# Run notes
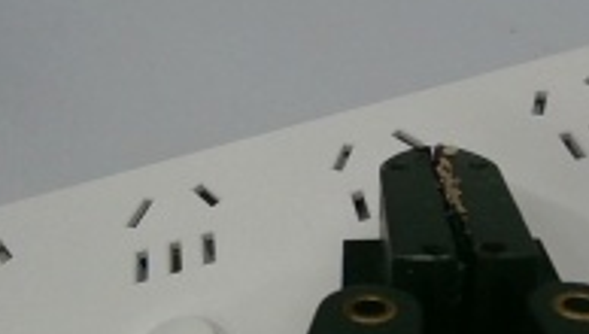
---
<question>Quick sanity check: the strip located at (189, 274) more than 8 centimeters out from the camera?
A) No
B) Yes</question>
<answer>B) Yes</answer>
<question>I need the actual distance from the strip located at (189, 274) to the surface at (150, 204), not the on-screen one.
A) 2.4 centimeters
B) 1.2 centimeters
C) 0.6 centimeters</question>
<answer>A) 2.4 centimeters</answer>
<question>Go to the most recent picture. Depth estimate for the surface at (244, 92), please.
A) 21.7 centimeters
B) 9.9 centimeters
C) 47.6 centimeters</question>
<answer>A) 21.7 centimeters</answer>
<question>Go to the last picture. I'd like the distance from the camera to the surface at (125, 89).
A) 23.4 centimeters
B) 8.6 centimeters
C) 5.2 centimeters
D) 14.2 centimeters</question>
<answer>A) 23.4 centimeters</answer>
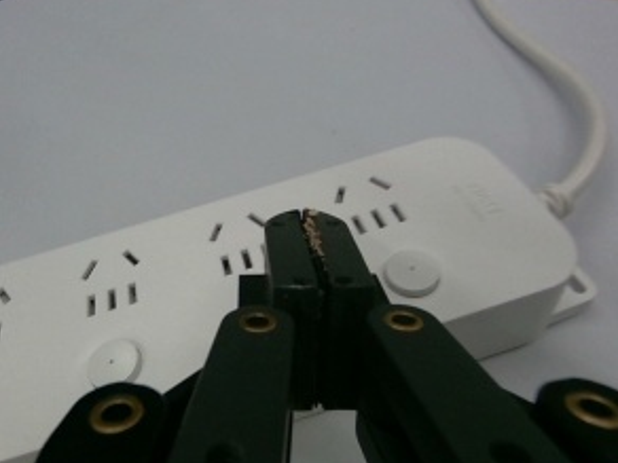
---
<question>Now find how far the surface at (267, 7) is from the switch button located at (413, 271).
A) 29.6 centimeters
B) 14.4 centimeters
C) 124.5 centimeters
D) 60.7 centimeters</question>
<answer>A) 29.6 centimeters</answer>
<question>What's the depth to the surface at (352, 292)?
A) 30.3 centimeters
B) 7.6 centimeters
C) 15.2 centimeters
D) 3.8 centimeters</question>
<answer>B) 7.6 centimeters</answer>
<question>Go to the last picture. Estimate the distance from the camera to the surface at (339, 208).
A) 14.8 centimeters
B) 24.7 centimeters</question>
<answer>A) 14.8 centimeters</answer>
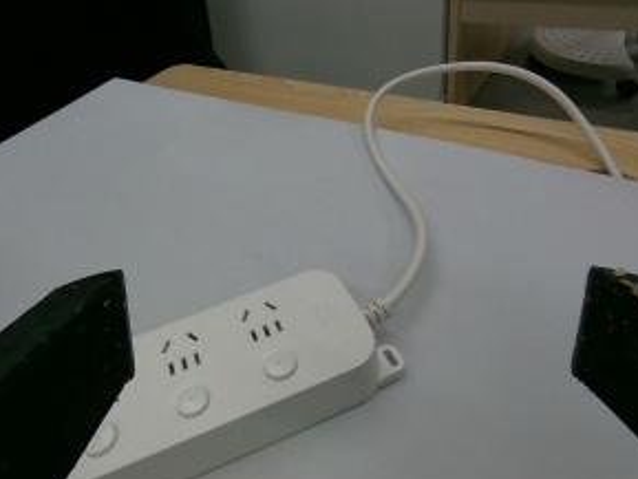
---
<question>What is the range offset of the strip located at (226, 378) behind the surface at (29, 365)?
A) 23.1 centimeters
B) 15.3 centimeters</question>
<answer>B) 15.3 centimeters</answer>
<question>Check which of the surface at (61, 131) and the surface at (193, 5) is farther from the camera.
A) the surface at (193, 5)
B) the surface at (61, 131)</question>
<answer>A) the surface at (193, 5)</answer>
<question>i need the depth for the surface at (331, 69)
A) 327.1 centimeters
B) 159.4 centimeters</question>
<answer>B) 159.4 centimeters</answer>
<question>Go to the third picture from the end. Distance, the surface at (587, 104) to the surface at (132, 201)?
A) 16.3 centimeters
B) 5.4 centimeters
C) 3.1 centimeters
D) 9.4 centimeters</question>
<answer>D) 9.4 centimeters</answer>
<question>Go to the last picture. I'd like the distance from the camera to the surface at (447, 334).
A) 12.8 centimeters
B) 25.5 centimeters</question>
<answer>B) 25.5 centimeters</answer>
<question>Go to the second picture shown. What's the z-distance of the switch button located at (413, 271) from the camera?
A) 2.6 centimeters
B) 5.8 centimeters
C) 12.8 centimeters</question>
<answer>C) 12.8 centimeters</answer>
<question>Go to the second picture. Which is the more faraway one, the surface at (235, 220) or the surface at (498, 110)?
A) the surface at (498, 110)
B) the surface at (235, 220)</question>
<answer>A) the surface at (498, 110)</answer>
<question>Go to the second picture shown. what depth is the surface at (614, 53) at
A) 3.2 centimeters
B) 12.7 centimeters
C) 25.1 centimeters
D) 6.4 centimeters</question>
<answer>C) 25.1 centimeters</answer>
